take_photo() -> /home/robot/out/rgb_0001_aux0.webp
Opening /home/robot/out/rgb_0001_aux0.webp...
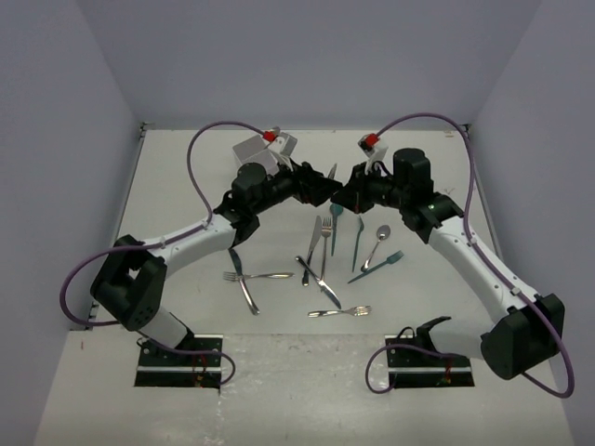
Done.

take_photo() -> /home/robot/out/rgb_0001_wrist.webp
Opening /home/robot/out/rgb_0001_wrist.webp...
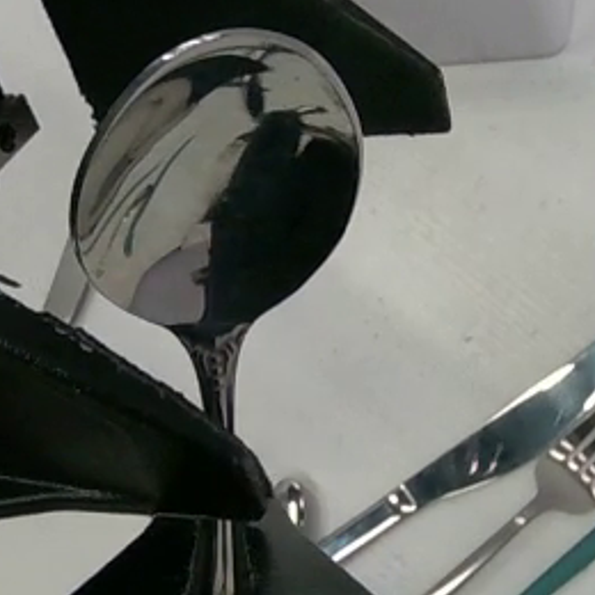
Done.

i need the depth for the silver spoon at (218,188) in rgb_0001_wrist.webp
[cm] 13.0 cm
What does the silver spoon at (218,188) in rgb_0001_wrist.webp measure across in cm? 3.7 cm
